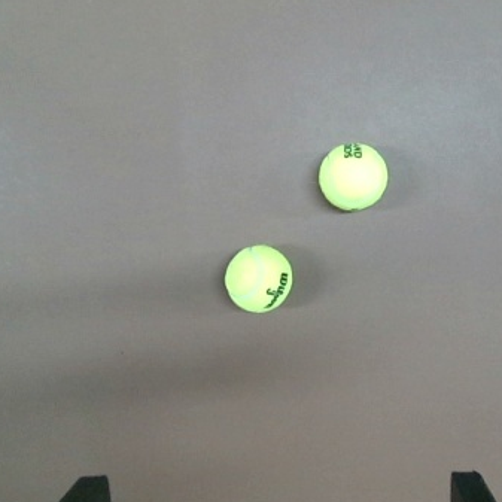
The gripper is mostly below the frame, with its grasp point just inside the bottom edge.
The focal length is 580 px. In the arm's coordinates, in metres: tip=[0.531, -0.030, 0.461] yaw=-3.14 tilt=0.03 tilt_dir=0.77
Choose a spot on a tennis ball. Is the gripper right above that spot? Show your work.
Tennis ball: at (258, 279)
Spot straight below the gripper: (314, 270)
Offset right in the image ≈ -0.053 m
Offset up in the image ≈ 0.000 m
Image right, in the arm's axes = (cos(yaw), sin(yaw)) = (cos(-3.14), sin(-3.14)) = (-1.000, -0.002)
Image up, in the arm's axes = (-sin(yaw), cos(yaw)) = (0.002, -1.000)
Move = offset right * image right + offset up * image up = -0.053 * (-1.000, -0.002) + 0.000 * (0.002, -1.000) = (0.053, 0.000) m
Goal = tip + move = (0.531, -0.030) + (0.053, 0.000) = (0.584, -0.030) m
Length of the move = sqrt(0.053^2 + 0.000^2) = 0.053 m
Lined up (within 0.02 m)? 0.053 >= 0.02, so no
